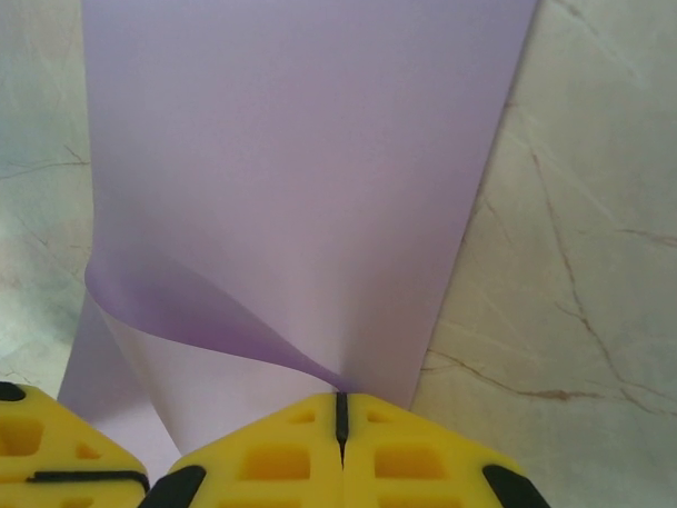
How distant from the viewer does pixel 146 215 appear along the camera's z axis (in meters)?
0.112

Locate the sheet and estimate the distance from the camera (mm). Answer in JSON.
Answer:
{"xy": [308, 152], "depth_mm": 84}

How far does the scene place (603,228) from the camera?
65 millimetres

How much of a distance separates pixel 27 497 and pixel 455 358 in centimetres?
8.6

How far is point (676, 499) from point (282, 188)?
8.8 cm

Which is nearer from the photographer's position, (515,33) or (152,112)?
(515,33)

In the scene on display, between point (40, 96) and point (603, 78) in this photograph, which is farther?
point (40, 96)

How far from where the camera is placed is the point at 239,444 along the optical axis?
70mm

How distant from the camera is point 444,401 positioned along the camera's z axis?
0.087 metres

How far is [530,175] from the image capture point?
0.220 feet

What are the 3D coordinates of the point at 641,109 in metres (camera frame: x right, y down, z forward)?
(0.041, -0.019, 0.058)

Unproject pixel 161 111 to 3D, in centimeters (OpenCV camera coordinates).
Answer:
(-4.0, -3.2, 9.9)

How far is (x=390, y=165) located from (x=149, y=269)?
7.6 centimetres

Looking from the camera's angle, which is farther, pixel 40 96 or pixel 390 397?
pixel 40 96

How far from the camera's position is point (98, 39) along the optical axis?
0.101m

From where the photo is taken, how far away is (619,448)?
0.074m

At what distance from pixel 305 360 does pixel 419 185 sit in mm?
49

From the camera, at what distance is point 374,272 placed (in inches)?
3.37
